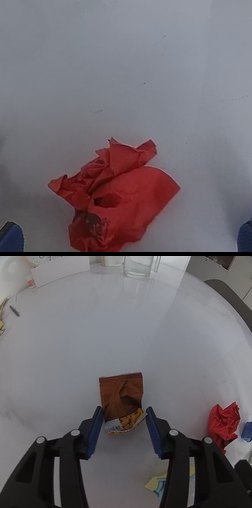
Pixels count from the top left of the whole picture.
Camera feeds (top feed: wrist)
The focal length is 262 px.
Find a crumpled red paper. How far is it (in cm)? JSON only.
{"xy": [114, 194], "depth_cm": 14.5}
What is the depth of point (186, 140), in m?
0.192
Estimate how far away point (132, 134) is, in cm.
20.1
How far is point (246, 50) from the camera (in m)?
0.224
